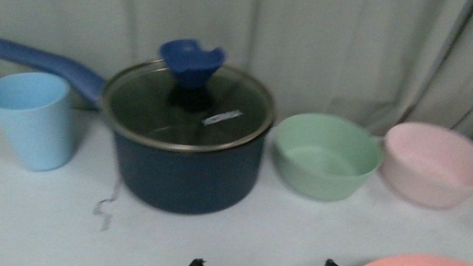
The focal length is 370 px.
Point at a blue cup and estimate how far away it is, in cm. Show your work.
Pixel: (49, 138)
Edges: (25, 72), (34, 170)
Size in the image = √((34 − 25)² + (170 − 72)²) = 98 px
Actual size ≈ 10.2 cm
Depth = focal length × actual size ÷ size in the image = 370 × 10.2 ÷ 98 = 38.5 cm
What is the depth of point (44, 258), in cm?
31.9
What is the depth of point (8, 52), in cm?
39.2
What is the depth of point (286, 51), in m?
0.393
